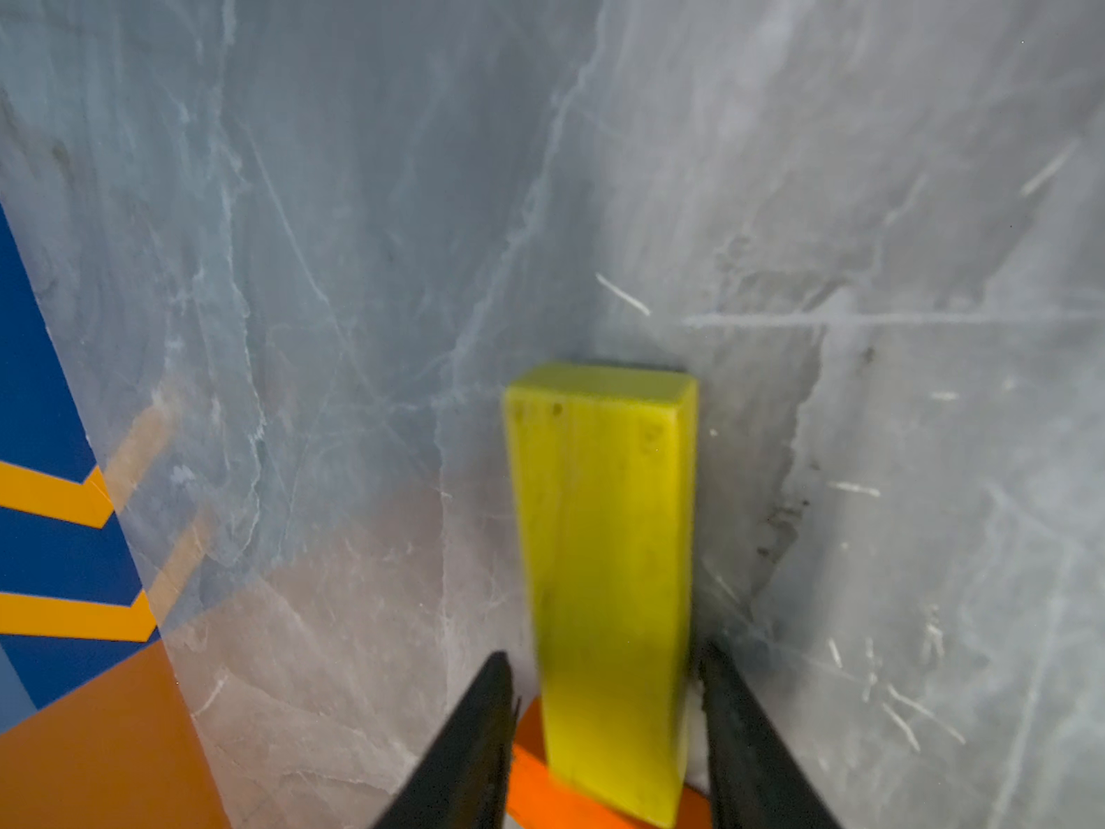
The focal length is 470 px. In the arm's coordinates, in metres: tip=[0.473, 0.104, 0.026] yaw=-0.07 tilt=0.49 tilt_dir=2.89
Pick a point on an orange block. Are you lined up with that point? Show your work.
Orange block: pixel (568, 806)
Going straight down, the gripper lands at: (611, 678)
Gap right in the image ≈ -0.008 m
Gap up in the image ≈ -0.040 m
Image right, in the arm's axes = (cos(yaw), sin(yaw)) = (cos(-0.07), sin(-0.07)) = (0.998, -0.070)
Image up, in the arm's axes = (-sin(yaw), cos(yaw)) = (0.070, 0.998)
Move = gap right × image right + gap up × image up = -0.008 × (0.998, -0.070) + (-0.040) × (0.070, 0.998) = (-0.011, -0.039) m
Target = tip + move = (0.473, 0.104) + (-0.011, -0.039) = (0.462, 0.065) m
Distance to move = √((-0.011)² + (-0.039)²) = 0.041 m
Lined up (within 0.02 m)? 0.041 ≥ 0.02, so no
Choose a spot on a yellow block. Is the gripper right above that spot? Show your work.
Yellow block: pixel (605, 553)
Going straight down, the gripper lands at: (611, 678)
Gap right in the image ≈ 0.001 m
Gap up in the image ≈ 0.031 m
Image right, in the arm's axes = (cos(yaw), sin(yaw)) = (cos(-0.07), sin(-0.07)) = (0.998, -0.070)
Image up, in the arm's axes = (-sin(yaw), cos(yaw)) = (0.070, 0.998)
Move = gap right × image right + gap up × image up = 0.001 × (0.998, -0.070) + 0.031 × (0.070, 0.998) = (0.003, 0.031) m
Target = tip + move = (0.473, 0.104) + (0.003, 0.031) = (0.476, 0.135) m
Distance to move = √(0.003² + 0.031²) = 0.031 m
Lined up (within 0.02 m)? 0.031 ≥ 0.02, so no
